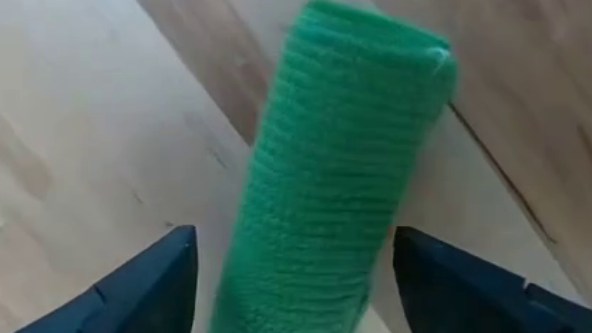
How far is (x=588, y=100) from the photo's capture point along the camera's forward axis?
0.366 ft

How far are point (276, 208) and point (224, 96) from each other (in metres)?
0.038

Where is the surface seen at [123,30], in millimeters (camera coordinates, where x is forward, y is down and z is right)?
(111, -34, -43)

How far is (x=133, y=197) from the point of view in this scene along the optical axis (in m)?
0.120

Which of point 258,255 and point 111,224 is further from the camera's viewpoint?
point 111,224

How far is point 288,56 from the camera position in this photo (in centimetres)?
8.6

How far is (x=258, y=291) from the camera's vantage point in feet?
0.312

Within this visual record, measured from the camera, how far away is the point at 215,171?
0.387 ft

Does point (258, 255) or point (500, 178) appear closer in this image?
point (258, 255)

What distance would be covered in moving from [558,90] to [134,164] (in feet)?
0.342

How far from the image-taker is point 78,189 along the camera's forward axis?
12.0cm

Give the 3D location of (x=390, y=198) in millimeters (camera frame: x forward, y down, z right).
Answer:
(95, 6, 19)

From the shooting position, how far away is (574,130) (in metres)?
0.113

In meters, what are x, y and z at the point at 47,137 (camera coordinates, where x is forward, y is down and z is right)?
(0.117, -0.008, -0.066)

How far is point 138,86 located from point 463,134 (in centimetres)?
8.1

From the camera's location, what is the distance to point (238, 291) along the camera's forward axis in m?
0.097

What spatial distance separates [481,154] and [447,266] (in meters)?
0.041

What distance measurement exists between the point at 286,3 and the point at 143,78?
0.040m

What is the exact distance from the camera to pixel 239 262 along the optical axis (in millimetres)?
97
